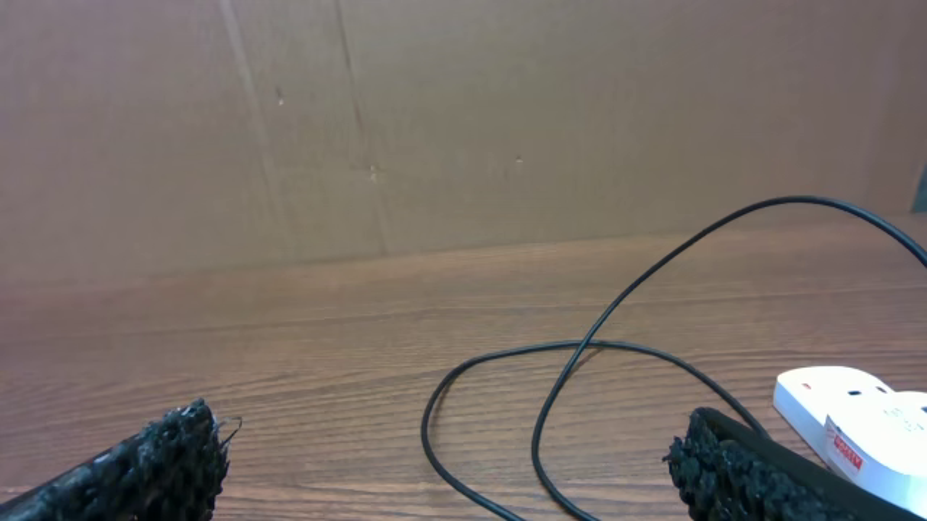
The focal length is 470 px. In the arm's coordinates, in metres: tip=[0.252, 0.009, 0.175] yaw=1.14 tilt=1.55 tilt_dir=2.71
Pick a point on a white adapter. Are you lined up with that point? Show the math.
White adapter: pixel (858, 420)
Spot straight below the gripper: below the image
Offset right in the image ≈ 0.196 m
Offset up in the image ≈ 0.118 m
Image right, in the arm's axes = (cos(yaw), sin(yaw)) = (cos(1.14), sin(1.14)) = (0.418, 0.909)
Image up, in the arm's axes = (-sin(yaw), cos(yaw)) = (-0.909, 0.418)
Move = offset right * image right + offset up * image up = 0.196 * (0.418, 0.909) + 0.118 * (-0.909, 0.418) = (-0.025, 0.227) m
Target = tip + move = (0.252, 0.009) + (-0.025, 0.227) = (0.227, 0.236) m
Distance to move = sqrt((-0.025)^2 + 0.227^2) = 0.228 m
Lined up (within 0.02 m)? 0.228 >= 0.02, so no
